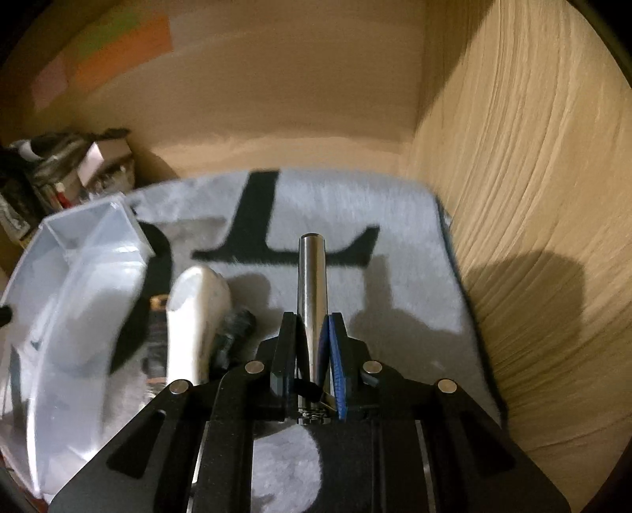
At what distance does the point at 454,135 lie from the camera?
18.0 cm

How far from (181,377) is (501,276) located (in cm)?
21.8

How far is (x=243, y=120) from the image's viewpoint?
0.928 ft

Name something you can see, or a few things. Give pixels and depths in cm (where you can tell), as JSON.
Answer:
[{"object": "wooden wall", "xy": [533, 236]}, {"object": "silver metal cylinder", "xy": [311, 276], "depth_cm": 12.1}]

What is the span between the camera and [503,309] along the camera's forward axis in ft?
0.415

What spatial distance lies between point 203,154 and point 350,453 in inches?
15.37

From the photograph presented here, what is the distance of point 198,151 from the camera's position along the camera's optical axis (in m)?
0.313

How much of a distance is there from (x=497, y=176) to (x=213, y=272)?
0.714 ft

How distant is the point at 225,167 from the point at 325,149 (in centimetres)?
15.3

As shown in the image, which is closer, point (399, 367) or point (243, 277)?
point (399, 367)

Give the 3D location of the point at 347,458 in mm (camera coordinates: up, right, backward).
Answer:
(-114, 22, -105)

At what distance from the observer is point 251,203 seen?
0.260m

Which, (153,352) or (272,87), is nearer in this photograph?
(153,352)

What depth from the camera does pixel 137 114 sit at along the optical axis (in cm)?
25.2

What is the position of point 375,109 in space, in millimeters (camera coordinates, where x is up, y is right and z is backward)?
(198, 86, -265)

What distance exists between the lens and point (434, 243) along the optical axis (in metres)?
0.207

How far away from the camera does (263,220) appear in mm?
240

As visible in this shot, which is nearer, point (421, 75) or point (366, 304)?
point (366, 304)
